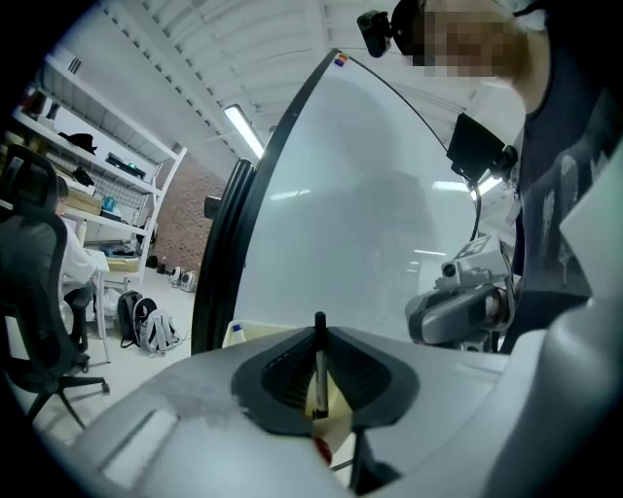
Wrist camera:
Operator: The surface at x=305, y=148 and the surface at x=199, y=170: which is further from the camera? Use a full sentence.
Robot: Of the surface at x=305, y=148 and the surface at x=199, y=170, the more remote from the camera is the surface at x=199, y=170.
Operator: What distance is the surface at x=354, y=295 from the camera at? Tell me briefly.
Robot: The surface at x=354, y=295 is at a depth of 0.207 m.
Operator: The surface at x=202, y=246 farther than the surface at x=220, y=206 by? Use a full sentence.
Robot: From the camera, the surface at x=202, y=246 is more distant than the surface at x=220, y=206 by 2.648 m.
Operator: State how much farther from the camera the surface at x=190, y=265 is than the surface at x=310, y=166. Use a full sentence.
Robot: The depth gap between the surface at x=310, y=166 and the farther surface at x=190, y=265 is 2.557 m.
